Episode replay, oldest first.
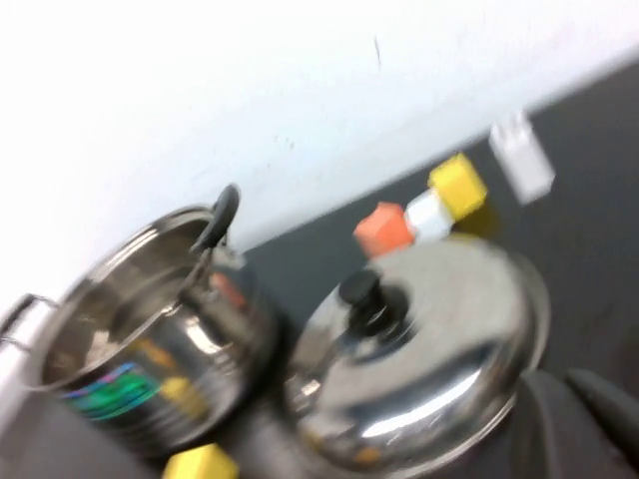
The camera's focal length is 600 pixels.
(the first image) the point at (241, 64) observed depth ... 0.671 m.
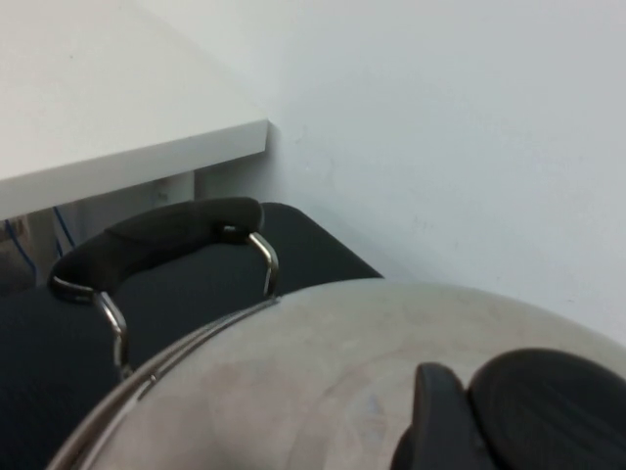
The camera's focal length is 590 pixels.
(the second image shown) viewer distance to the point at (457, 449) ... 0.083 m.
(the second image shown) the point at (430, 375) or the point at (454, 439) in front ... The point at (454, 439).
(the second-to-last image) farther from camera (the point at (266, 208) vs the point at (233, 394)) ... The point at (266, 208).
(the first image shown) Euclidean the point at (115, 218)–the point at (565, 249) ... 0.596 m.
